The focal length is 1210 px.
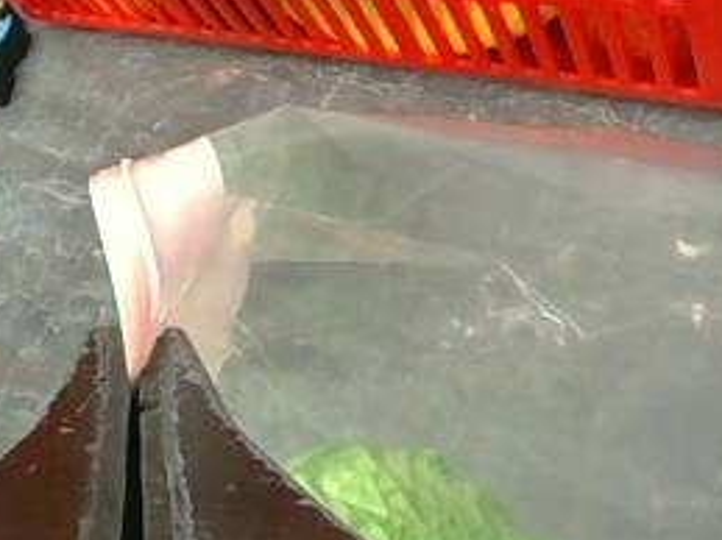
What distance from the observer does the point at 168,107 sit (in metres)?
0.553

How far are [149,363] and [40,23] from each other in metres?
0.543

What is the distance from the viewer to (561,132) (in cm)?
46.0

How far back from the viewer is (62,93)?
1.931 ft

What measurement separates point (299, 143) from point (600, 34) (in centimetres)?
13.2

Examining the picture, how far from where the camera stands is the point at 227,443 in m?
0.104

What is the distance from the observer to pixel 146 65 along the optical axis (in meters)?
0.577

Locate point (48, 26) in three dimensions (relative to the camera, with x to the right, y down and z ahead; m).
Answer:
(-0.168, -0.131, 0.626)

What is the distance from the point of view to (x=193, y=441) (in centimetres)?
10.4

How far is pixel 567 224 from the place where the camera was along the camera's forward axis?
0.437 m

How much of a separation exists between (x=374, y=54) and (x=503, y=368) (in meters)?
0.154

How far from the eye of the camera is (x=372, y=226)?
0.466 meters

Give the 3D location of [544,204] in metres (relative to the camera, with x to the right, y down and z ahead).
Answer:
(0.063, -0.024, 0.443)

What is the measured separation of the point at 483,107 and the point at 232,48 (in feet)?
0.450

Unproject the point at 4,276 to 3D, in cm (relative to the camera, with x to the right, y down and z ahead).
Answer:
(-16.1, 0.3, 52.7)

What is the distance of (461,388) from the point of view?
413 millimetres

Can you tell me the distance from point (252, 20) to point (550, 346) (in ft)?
0.660

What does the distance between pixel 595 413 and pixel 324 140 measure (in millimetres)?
167
